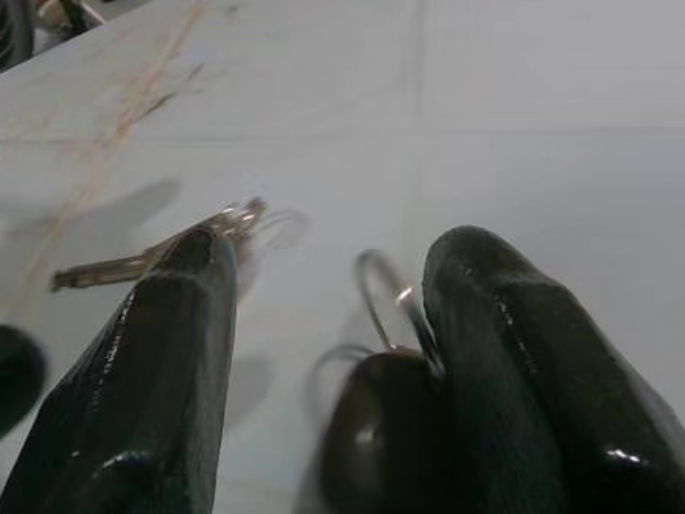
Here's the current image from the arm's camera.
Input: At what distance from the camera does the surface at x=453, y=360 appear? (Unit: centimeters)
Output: It's roughly 9.6 cm from the lens.
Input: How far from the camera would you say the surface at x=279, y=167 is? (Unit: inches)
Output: I'd estimate 7.7 in.
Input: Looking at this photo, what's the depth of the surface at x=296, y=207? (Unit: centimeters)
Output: About 17.8 cm.
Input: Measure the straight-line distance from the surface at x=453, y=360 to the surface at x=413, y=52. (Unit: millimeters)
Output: It comes to 156 mm.
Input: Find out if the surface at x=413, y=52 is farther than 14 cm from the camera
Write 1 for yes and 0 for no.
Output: 1
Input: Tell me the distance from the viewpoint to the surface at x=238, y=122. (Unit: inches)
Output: 8.7 in.
